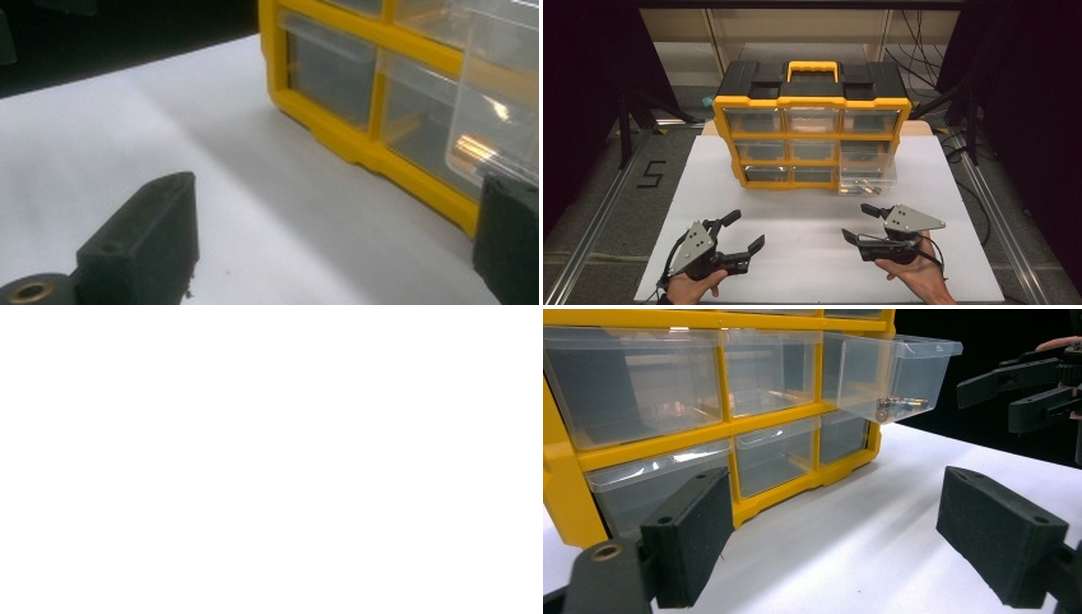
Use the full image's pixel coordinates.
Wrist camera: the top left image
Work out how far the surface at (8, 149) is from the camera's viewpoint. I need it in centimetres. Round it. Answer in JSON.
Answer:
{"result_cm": 40}
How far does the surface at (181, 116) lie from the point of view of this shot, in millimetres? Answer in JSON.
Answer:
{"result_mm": 437}
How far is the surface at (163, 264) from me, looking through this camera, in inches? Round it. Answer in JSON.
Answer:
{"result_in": 3}
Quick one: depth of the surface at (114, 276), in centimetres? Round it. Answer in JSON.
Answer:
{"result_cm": 7}
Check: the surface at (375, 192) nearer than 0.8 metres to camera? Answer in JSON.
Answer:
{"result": true}
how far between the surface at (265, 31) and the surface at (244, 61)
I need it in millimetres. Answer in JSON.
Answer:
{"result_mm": 144}
